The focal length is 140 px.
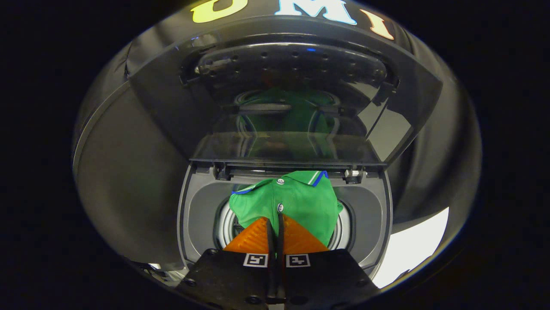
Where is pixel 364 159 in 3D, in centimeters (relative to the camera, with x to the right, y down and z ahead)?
(13.3, -0.2, 19.1)

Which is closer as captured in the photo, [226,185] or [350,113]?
[350,113]

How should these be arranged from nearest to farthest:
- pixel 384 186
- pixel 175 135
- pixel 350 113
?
pixel 350 113 → pixel 175 135 → pixel 384 186

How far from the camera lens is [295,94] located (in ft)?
0.36

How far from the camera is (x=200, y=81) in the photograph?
9.3 cm

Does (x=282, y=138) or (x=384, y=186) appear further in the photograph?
(x=384, y=186)

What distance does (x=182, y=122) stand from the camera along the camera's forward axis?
0.464 feet

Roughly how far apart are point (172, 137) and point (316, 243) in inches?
9.26

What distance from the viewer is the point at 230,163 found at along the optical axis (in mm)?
218

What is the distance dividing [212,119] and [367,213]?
0.950ft

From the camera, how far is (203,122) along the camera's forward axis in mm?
143

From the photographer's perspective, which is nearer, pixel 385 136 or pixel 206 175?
pixel 385 136

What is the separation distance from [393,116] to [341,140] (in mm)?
76

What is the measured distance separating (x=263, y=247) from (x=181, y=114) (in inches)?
7.00

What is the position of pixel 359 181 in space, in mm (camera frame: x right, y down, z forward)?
(131, 39, 202)

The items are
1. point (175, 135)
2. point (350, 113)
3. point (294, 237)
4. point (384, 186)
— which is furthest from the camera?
point (384, 186)

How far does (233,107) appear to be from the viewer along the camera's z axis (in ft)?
0.41

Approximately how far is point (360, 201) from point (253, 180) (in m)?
0.19

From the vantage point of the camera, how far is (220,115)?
0.439 ft

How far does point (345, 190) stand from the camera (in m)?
0.21

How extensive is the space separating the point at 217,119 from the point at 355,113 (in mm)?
148

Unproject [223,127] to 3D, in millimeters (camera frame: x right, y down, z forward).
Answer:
(-65, -45, 151)

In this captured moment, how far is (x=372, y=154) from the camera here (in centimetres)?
17.7
